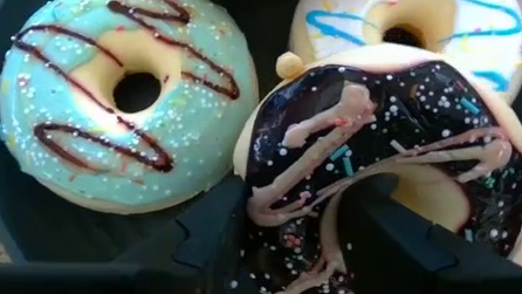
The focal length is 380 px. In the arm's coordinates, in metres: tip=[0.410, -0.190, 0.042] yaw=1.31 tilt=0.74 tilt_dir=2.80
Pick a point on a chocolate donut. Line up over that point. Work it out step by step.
Chocolate donut: at (378, 111)
Going straight down, the gripper lands at: (287, 194)
Gap right in the picture: about 0.013 m
Gap up in the picture: about 0.009 m
Picture right, in the arm's axes = (cos(yaw), sin(yaw)) = (cos(1.31), sin(1.31)) = (0.258, 0.966)
Picture up, in the arm's axes = (-sin(yaw), cos(yaw)) = (-0.966, 0.258)
Move = gap right * picture right + gap up * picture up = 0.013 * (0.258, 0.966) + 0.009 * (-0.966, 0.258) = (-0.005, 0.015) m
New position = tip + move = (0.410, -0.190) + (-0.005, 0.015) = (0.405, -0.175) m
Distance to move = sqrt((-0.005)^2 + 0.015^2) = 0.016 m
Already lined up (within 0.02 m)? 0.016 < 0.02, so yes
